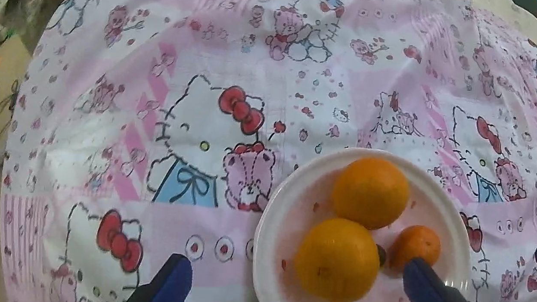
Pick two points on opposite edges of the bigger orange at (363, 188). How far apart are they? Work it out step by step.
Physical span ≈ 5.9 cm
Opposite edges: (337, 177), (405, 206)
Span in pixels = √((405 − 337)² + (206 − 177)²) = 74 px
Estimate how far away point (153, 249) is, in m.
0.17
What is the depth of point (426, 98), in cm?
30.6
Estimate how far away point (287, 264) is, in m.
0.20
